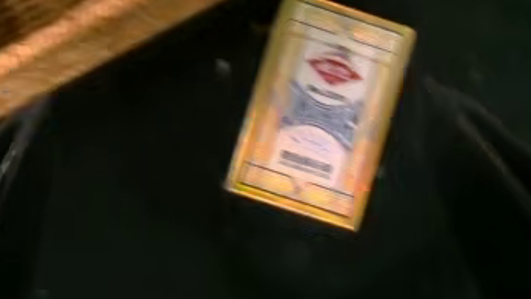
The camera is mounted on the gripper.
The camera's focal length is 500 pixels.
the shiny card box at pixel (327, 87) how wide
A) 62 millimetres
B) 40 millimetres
A)

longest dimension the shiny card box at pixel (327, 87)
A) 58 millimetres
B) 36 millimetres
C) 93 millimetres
C)

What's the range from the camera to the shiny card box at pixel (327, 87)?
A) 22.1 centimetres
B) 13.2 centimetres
A)

